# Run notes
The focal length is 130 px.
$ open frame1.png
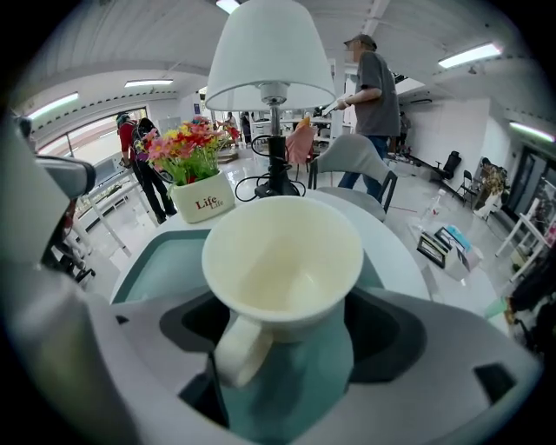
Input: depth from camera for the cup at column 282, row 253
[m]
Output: It's roughly 0.106 meters from the lens.
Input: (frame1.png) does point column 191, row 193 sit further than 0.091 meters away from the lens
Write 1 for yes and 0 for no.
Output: 1
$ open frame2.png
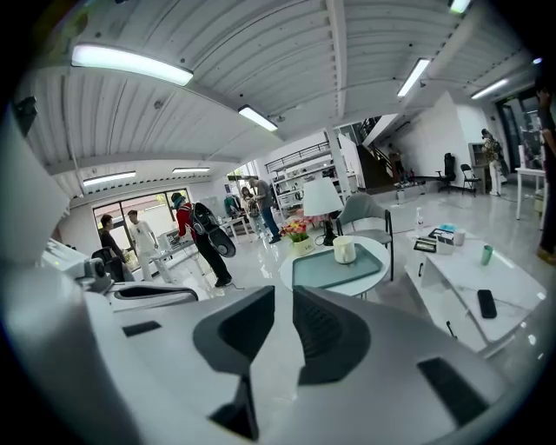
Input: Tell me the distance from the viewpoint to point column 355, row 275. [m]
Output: Close to 0.406 meters.
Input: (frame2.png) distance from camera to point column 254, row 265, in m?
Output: 2.226 meters or so.
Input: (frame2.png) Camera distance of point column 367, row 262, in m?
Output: 0.447 meters or so.
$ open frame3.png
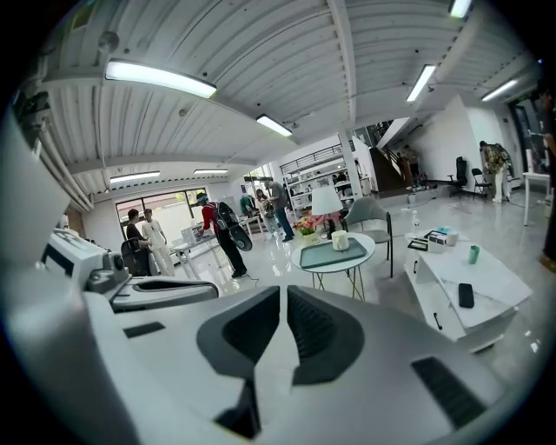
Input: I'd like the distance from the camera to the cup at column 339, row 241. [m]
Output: Looks like 0.651 meters.
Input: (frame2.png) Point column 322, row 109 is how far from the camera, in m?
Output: I'd say 2.736 meters.
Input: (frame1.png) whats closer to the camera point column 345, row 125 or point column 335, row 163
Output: Point column 335, row 163 is closer.
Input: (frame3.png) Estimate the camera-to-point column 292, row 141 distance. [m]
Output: Point column 292, row 141 sits about 3.698 meters away.
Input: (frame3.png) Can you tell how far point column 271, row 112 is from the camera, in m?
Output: About 2.318 meters from the camera.
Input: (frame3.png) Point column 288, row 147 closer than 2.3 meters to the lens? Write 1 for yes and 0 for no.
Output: 0
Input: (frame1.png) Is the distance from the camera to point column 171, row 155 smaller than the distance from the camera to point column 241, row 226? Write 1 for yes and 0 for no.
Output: 0
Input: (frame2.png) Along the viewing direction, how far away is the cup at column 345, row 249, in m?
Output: It's roughly 0.468 meters from the lens.
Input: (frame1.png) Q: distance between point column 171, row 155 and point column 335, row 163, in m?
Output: It comes to 0.935 meters.
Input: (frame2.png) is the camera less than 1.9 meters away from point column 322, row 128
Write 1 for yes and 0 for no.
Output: 0
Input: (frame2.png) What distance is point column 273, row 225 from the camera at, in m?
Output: Roughly 3.097 meters from the viewpoint.
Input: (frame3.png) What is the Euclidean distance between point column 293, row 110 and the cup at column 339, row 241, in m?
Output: Straight line: 3.124 meters.
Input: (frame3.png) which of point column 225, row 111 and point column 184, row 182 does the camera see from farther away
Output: The more distant is point column 184, row 182.
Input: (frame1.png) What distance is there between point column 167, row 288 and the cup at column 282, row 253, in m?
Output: approx 0.163 meters
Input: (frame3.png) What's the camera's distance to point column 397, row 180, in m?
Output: It's about 4.264 meters away.
